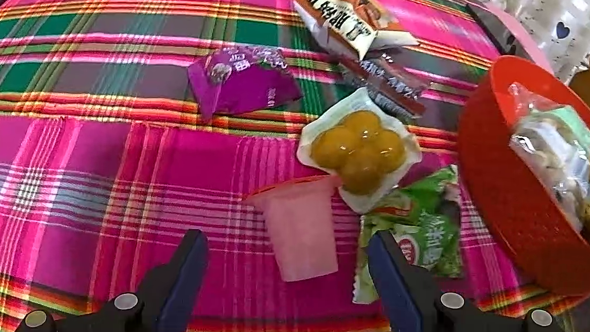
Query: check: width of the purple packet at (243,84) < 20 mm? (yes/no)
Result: no
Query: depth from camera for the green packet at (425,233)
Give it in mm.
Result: About 139 mm.
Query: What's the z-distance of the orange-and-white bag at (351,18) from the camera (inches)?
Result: That's 8.7 in.
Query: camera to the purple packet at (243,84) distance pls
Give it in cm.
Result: 18.6 cm from the camera.
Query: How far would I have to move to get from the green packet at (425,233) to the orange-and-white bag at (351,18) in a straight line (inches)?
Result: I'd say 6.3 in.
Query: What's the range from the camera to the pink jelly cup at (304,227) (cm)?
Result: I'd say 13.7 cm.
